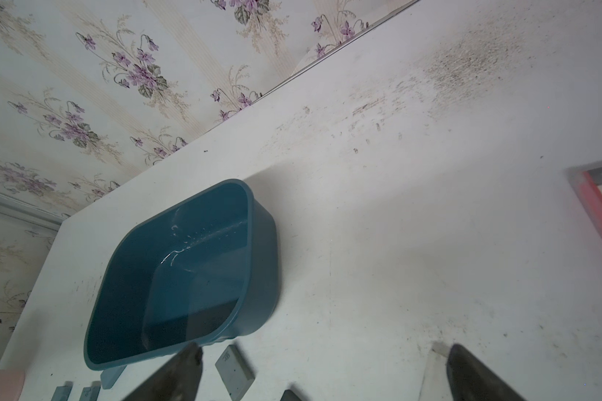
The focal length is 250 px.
The horizontal offset in the image from the tool tip to the blue eraser near x=111, y=381 is 0.281 m left.
In this image, the depth of the blue eraser near x=111, y=381 is roughly 0.329 m.
